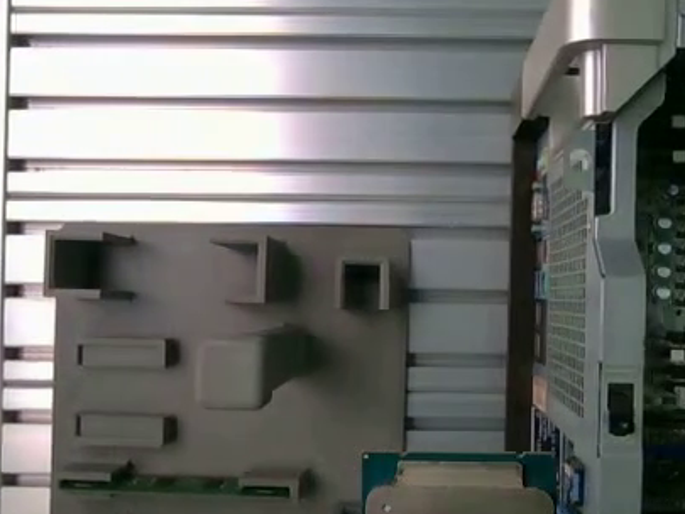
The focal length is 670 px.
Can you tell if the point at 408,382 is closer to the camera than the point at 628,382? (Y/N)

N

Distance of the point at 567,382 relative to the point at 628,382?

2.4 inches

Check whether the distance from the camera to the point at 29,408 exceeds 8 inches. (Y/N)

Y

